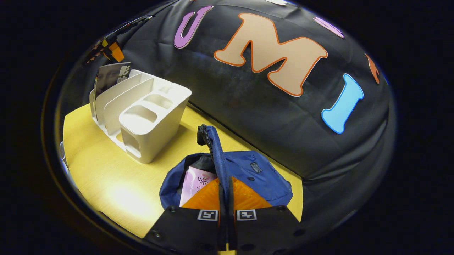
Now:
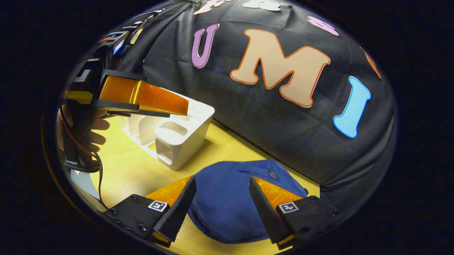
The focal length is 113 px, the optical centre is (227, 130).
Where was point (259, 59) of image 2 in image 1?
[250, 42]
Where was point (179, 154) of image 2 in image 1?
[148, 144]
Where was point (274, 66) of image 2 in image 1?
[265, 50]
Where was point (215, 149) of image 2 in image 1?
[190, 137]
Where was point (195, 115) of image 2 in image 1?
[169, 99]
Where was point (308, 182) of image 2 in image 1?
[290, 174]
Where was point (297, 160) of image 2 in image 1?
[279, 152]
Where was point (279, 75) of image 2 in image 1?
[269, 60]
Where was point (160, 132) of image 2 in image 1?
[125, 119]
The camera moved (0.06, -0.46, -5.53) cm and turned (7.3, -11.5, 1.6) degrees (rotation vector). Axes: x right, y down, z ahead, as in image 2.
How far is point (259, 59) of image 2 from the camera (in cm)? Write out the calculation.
Match in image 1: (250, 42)
Lens distortion: too large to triangulate
Depth by eye ≈ 35.1 cm
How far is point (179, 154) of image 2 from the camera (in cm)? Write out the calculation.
Match in image 1: (148, 144)
Lens distortion: too large to triangulate
Depth by eye ≈ 28.5 cm
